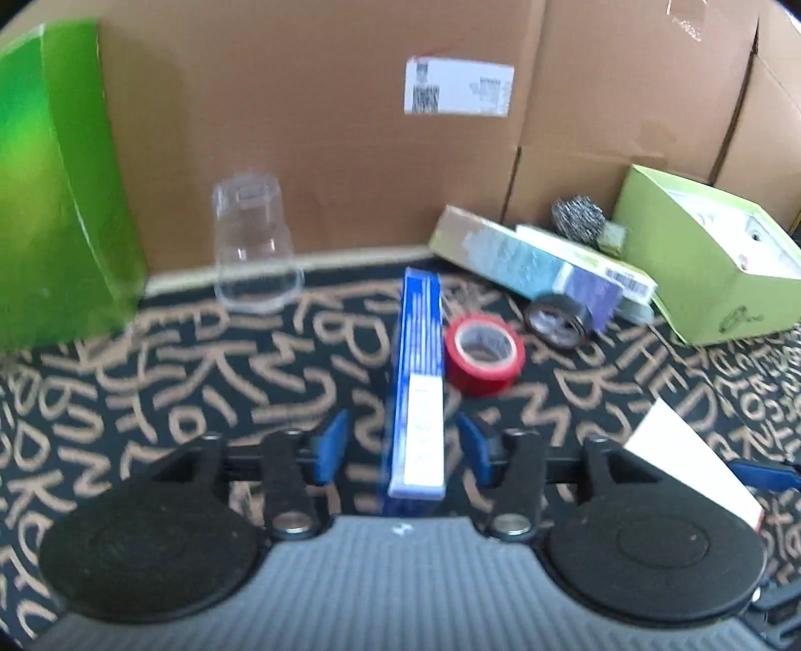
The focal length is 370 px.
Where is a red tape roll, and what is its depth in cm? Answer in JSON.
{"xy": [483, 356], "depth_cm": 20.3}
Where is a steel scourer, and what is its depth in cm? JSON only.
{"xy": [578, 216], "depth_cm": 28.8}
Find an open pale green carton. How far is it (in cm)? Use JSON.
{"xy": [711, 261], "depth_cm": 21.1}
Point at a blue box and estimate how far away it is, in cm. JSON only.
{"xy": [418, 396], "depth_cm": 12.8}
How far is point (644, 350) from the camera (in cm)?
23.7
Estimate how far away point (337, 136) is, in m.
0.222
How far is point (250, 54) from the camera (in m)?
0.165
